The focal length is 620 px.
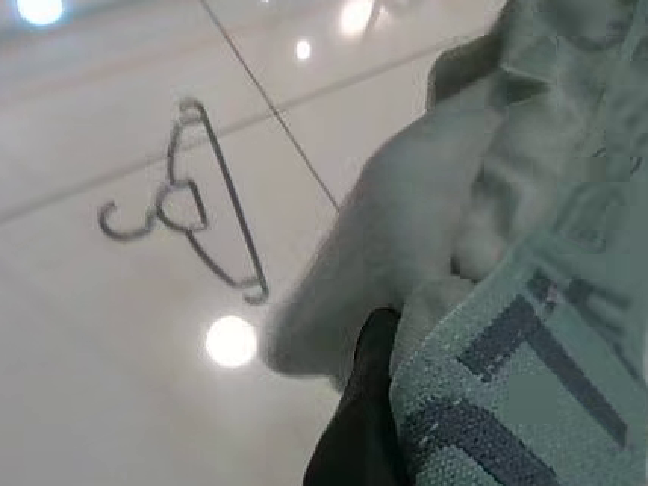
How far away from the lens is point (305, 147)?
3.080 ft

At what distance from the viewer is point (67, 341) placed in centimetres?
78.6

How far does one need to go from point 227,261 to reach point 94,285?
173 millimetres

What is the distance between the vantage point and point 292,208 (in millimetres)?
899

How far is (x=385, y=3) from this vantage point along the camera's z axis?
1.066 meters

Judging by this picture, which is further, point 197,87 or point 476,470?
point 197,87

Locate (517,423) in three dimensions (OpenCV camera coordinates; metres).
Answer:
(0.024, 0.023, 0.074)

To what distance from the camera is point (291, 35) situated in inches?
39.61

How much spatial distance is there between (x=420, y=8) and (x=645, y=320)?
106.3 centimetres

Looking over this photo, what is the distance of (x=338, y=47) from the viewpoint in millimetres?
1015

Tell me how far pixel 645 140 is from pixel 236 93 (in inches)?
32.86

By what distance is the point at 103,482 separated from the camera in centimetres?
73.4

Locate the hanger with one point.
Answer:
[197, 215]

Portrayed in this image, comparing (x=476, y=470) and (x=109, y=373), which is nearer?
(x=476, y=470)

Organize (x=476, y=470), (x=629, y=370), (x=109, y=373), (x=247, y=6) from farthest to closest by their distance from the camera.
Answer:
(x=247, y=6), (x=109, y=373), (x=629, y=370), (x=476, y=470)

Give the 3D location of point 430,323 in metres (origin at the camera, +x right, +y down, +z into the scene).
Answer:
(0.018, 0.013, 0.100)

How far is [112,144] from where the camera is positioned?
35.02 inches

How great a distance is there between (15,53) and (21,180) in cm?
20.4
